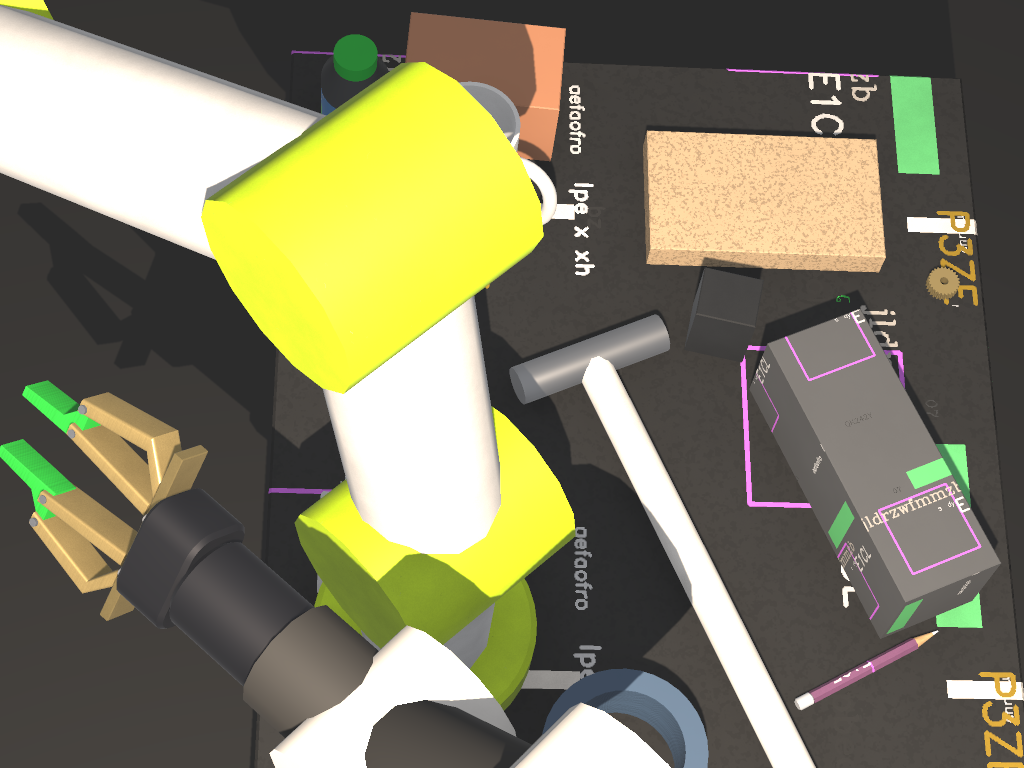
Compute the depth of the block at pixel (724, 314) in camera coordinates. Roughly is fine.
Approx. 1.5 m
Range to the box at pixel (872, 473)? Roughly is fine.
Approx. 1.4 m
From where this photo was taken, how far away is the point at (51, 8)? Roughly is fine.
Approx. 2.5 m
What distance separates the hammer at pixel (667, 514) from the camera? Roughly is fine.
Approx. 1.5 m
